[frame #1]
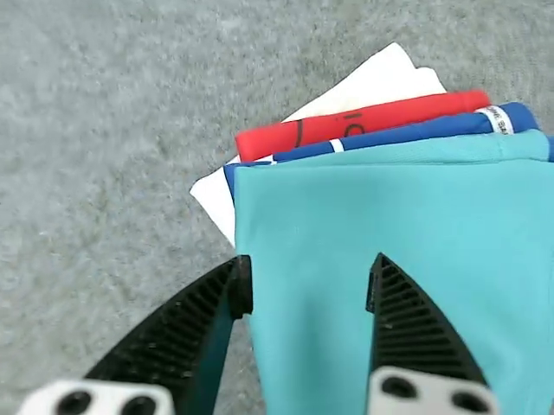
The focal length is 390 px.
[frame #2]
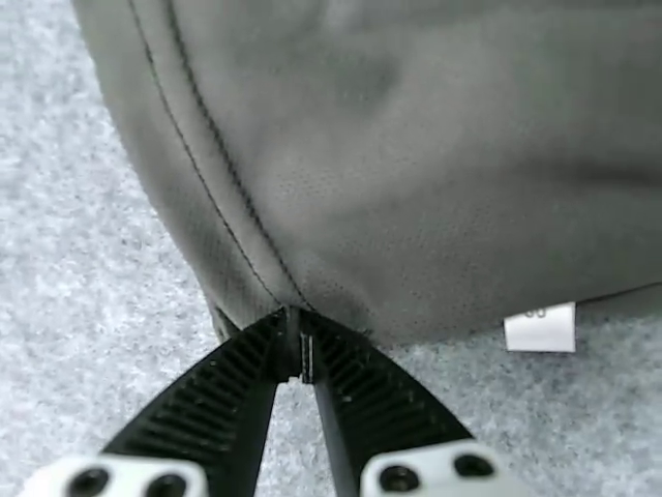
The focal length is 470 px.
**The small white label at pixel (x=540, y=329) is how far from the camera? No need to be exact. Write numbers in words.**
Eleven centimetres.

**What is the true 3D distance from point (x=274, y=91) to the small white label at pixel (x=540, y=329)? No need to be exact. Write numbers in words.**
Eight centimetres.

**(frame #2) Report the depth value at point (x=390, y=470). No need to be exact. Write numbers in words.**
Seven centimetres.

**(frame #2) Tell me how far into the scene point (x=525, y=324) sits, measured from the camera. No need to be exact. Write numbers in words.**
Eleven centimetres.

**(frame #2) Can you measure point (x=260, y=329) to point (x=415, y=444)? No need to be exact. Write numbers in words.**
Five centimetres.

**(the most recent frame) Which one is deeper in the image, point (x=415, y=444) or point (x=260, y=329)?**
Point (x=260, y=329).

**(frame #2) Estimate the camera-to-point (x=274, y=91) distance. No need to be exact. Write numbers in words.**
Eleven centimetres.

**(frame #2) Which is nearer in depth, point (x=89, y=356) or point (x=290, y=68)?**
Point (x=290, y=68).

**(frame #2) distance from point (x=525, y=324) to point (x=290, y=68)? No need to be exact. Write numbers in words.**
Eight centimetres.

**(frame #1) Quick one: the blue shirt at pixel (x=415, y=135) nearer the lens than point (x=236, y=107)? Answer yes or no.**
Yes.

